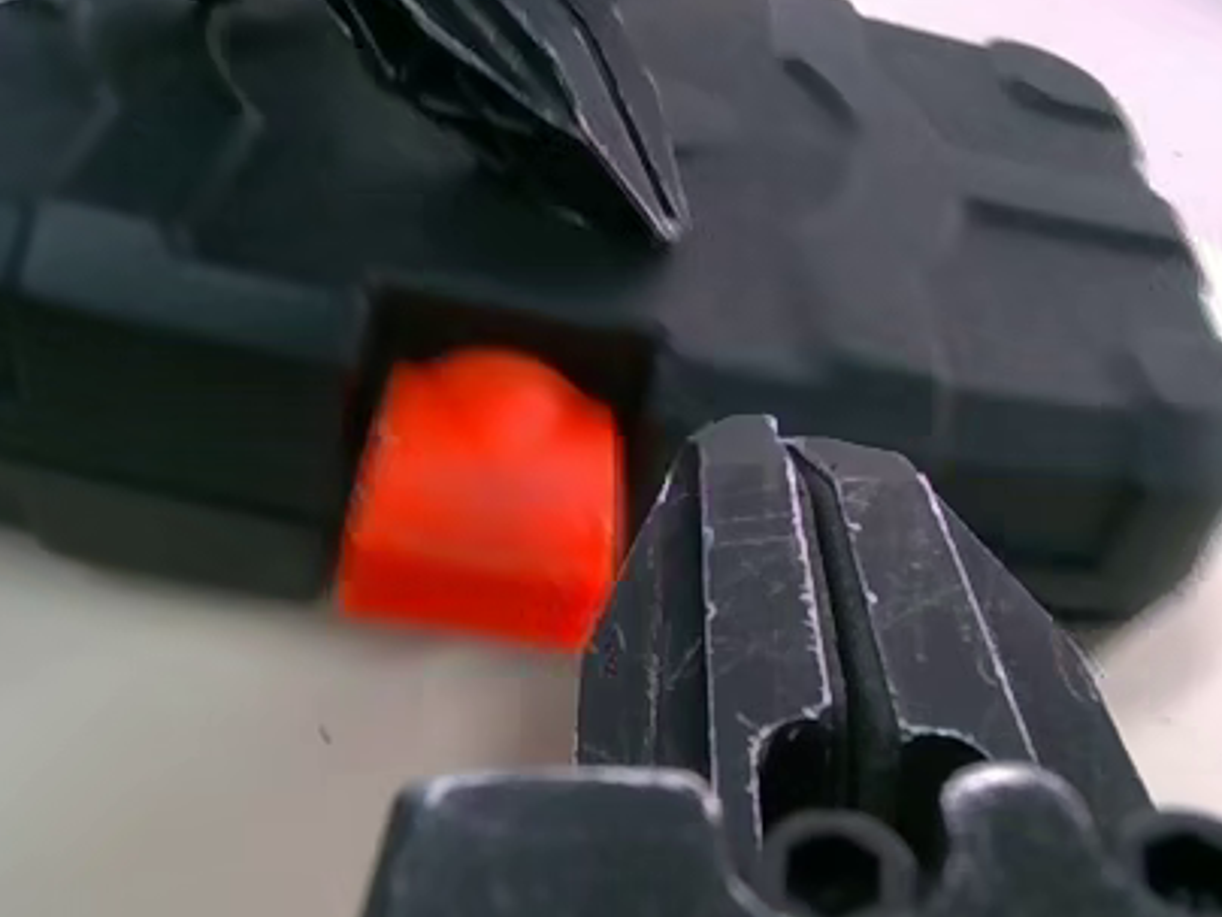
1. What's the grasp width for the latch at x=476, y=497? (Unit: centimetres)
approximately 3.1 cm
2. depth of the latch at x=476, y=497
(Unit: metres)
approximately 0.136 m
